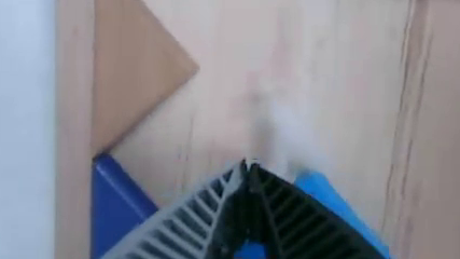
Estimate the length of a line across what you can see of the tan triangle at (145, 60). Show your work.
Physical span ≈ 2.8 cm
Opposite edges: (93, 59), (193, 61)
Span in the image = √((193 - 93)² + (61 - 59)²) = 100 px
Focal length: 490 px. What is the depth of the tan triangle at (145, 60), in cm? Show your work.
Distance = focal length × physical span / span in the image = 490 × 2.8 / 100 = 13.7 cm
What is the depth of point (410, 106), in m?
0.134
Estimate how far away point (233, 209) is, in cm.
11.6
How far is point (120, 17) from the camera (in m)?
0.135
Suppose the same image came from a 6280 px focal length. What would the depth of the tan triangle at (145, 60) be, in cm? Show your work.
Distance = focal length × physical span / span in the image = 6280 × 2.8 / 100 = 175.8 cm
